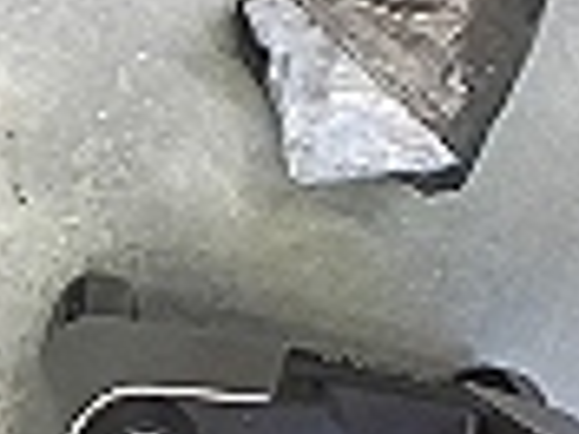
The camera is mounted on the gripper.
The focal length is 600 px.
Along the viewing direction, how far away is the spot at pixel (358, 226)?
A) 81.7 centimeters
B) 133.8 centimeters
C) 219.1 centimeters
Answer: A)
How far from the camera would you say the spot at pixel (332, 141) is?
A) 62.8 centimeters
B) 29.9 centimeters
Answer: A)
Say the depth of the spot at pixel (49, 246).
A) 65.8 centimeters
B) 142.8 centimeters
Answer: A)
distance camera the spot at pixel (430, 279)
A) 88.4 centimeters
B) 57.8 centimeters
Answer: A)
